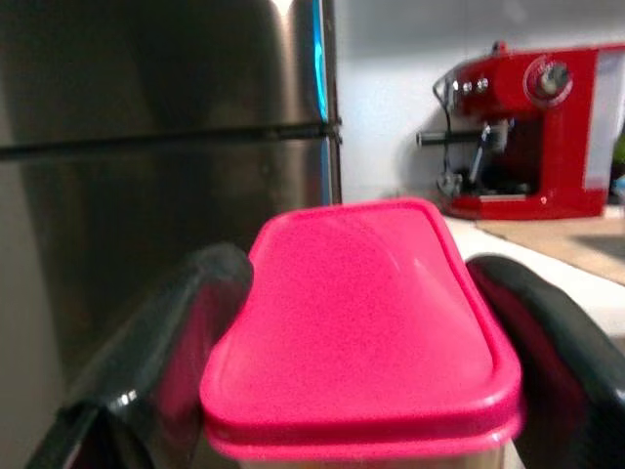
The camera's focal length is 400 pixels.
### Does the camera see the pink-lidded container seen at (361, 332) at a greater distance than point (608, 252)?
No

### Looking at this photo, what's the depth of point (565, 96)? (Unit: centimetres)
62.1

### Range to point (178, 121)? (Unit: centimetres)
29.8

### From the camera's viewpoint, is point (345, 254) closer in than point (452, 26)?
Yes

### Of point (469, 363) and point (402, 168), which has the smaller depth?
point (469, 363)

